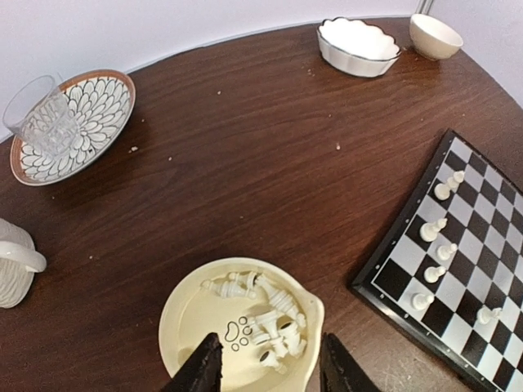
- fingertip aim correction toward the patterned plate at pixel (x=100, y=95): 25.7 centimeters to the left, 9.5 centimeters up.
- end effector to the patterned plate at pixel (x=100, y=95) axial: 31.1 centimeters.
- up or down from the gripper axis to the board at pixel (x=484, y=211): Down.
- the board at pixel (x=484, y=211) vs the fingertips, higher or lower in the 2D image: Higher.
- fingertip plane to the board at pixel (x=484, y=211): 18.2 centimeters.
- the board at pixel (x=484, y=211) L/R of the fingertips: Right.
